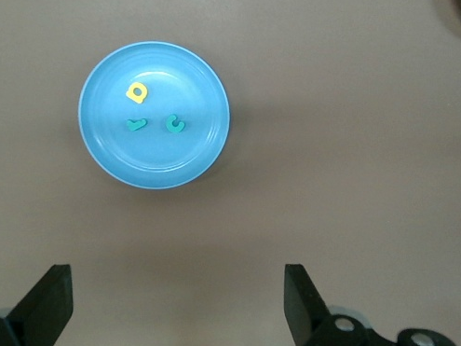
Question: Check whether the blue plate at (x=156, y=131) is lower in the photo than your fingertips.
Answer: No.

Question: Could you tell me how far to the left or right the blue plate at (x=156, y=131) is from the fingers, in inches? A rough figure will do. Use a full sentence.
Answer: Centering the tool tip on the blue plate at (x=156, y=131) calls for a sideways translation of 2 inches to the left.

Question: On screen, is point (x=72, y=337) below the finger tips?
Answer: Yes.

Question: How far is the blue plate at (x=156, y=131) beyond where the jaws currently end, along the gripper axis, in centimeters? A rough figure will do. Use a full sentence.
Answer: The forward offset of the blue plate at (x=156, y=131) from the gripper's fingertips along the tool axis is 34 centimeters.

